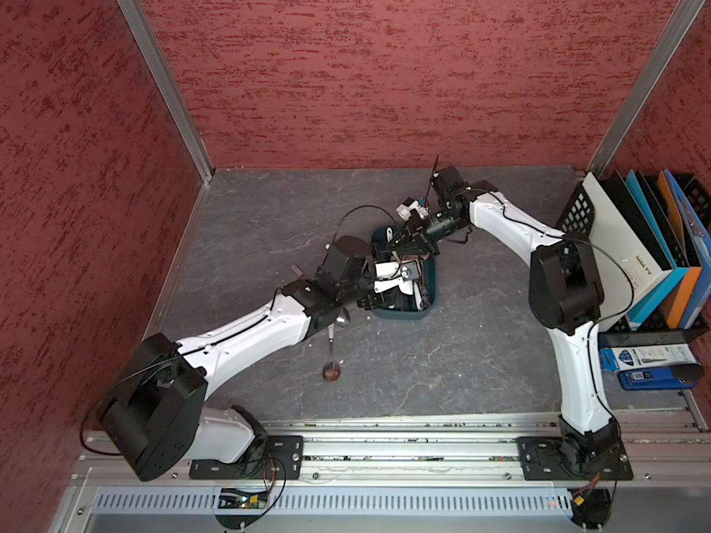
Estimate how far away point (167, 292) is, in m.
1.022
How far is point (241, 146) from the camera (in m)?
1.205
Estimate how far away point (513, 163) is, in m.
1.248
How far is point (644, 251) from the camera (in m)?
0.691
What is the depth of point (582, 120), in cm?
112.7
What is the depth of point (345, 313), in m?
0.941
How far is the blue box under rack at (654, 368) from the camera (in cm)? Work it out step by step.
Real size ≈ 9.0 cm
Edges: (653, 346), (656, 390)
Apparent size = √((656 − 653)² + (390 − 346)²) = 44 px
Focal length ≈ 400 px
Distance = focal length × real size ÷ apparent size = 400 × 9.0 ÷ 44 = 81.8 cm
